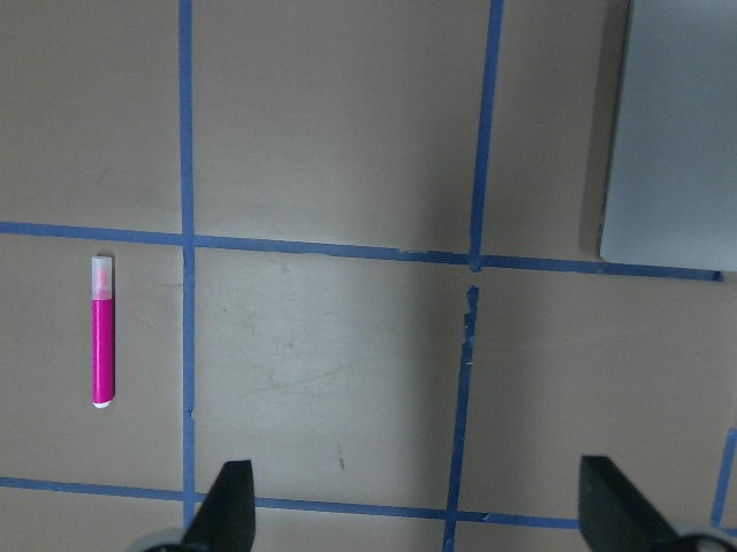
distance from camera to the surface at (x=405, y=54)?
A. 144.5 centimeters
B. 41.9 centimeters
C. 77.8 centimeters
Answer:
B
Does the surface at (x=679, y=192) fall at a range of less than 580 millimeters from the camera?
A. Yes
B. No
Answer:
A
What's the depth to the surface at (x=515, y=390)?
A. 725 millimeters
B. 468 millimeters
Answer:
B
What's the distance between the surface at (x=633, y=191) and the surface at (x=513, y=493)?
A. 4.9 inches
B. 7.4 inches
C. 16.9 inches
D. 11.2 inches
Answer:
D
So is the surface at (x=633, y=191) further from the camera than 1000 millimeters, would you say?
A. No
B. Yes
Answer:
A
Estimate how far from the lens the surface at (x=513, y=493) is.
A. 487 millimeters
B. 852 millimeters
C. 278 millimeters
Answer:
A
